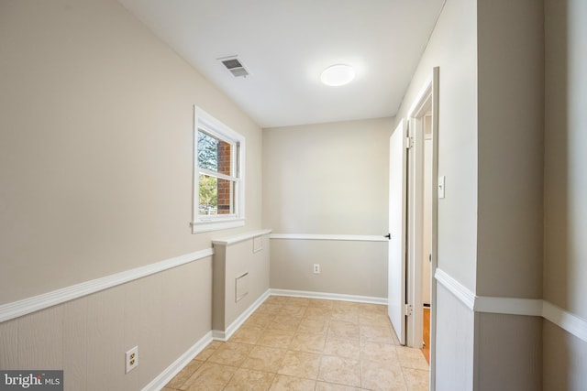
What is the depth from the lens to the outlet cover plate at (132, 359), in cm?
143.7
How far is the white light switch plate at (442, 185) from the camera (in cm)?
135.4
